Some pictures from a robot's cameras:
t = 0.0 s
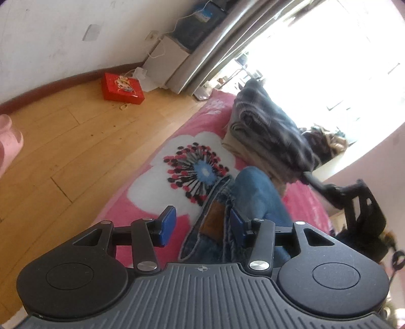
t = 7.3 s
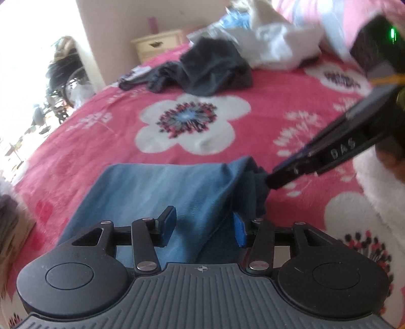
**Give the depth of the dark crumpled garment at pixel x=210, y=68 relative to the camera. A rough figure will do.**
approximately 0.5m

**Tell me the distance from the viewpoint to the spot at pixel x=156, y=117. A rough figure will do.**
approximately 0.4m

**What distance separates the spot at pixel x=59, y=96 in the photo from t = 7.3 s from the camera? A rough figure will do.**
approximately 1.4m

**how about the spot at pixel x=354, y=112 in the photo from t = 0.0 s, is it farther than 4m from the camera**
no

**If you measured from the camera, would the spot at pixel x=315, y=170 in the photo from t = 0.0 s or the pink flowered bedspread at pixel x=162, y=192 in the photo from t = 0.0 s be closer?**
the pink flowered bedspread at pixel x=162, y=192 in the photo from t = 0.0 s

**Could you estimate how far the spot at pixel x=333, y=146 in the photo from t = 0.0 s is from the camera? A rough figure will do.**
approximately 1.8m

